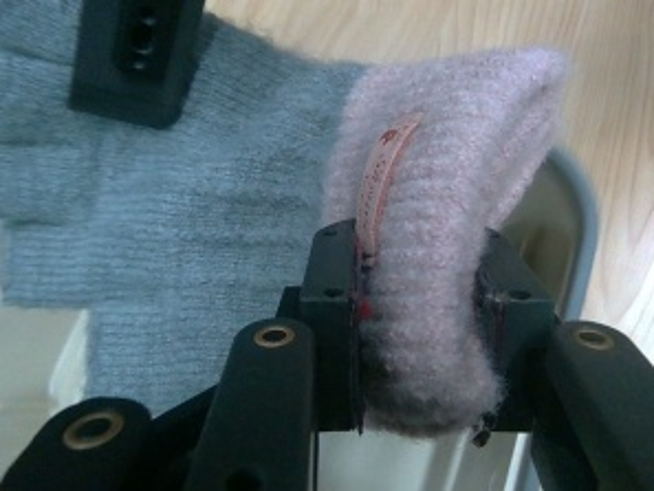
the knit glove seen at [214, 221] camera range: 12.5 centimetres
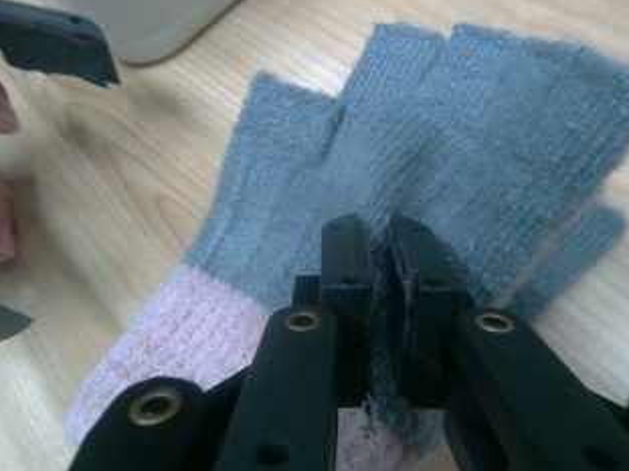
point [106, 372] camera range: 14.8 centimetres
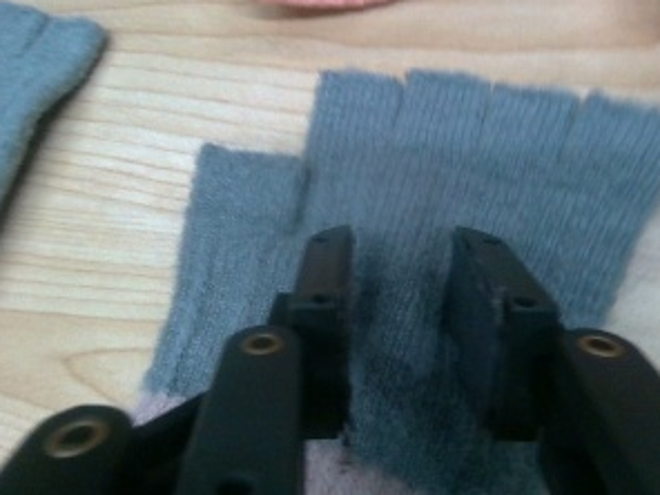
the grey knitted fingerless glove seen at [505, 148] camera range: 10.5 centimetres
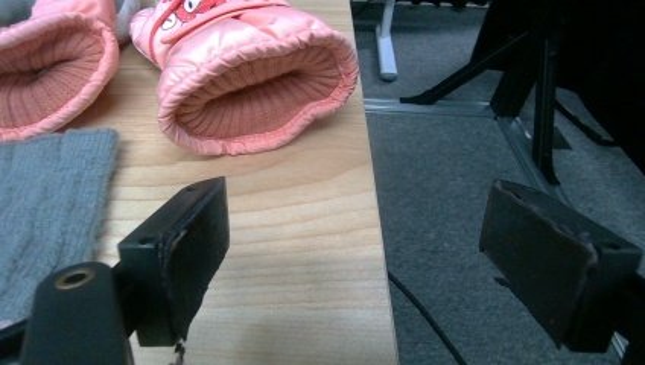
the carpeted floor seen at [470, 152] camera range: 110.7 centimetres
